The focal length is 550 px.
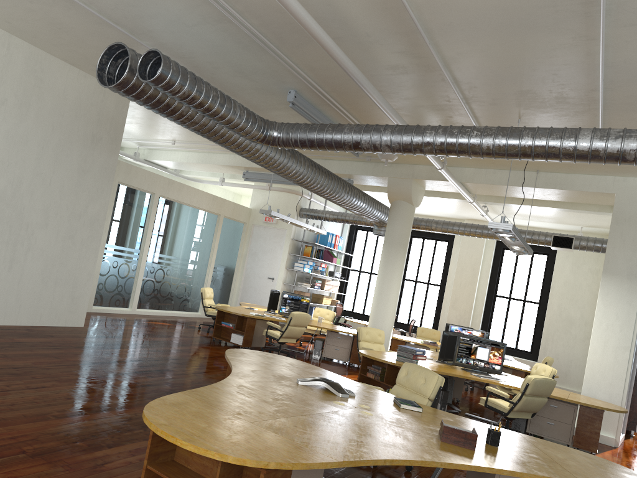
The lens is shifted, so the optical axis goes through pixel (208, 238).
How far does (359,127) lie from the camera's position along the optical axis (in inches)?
267

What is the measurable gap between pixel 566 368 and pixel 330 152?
9.60 m

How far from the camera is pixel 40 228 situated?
30.3 feet

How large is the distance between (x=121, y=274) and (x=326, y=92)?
23.1 feet

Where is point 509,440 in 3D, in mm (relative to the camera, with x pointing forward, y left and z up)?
(4419, -2415, -1617)

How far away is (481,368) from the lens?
8.89 m

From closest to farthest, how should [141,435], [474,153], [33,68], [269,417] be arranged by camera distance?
[269,417], [141,435], [474,153], [33,68]

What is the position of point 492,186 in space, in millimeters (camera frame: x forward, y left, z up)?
(10633, -5487, 1013)

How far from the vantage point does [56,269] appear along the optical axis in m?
9.61

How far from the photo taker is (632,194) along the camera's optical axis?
9248 mm

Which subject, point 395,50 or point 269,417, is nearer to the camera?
point 269,417

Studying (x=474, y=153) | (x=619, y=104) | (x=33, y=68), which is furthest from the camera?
(x=33, y=68)

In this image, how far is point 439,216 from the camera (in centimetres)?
1740

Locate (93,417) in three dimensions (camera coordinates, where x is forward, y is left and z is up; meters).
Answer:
(5.27, 1.10, -1.70)

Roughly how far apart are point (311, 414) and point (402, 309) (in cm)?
2146

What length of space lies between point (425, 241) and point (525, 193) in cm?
1363

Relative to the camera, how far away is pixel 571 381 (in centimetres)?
1502

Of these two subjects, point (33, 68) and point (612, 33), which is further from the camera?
point (33, 68)

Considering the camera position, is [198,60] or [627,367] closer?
[198,60]

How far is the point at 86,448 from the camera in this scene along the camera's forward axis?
4.47 meters

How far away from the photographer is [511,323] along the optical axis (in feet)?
74.1

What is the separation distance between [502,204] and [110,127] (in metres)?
9.20

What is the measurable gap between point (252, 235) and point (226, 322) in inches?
235
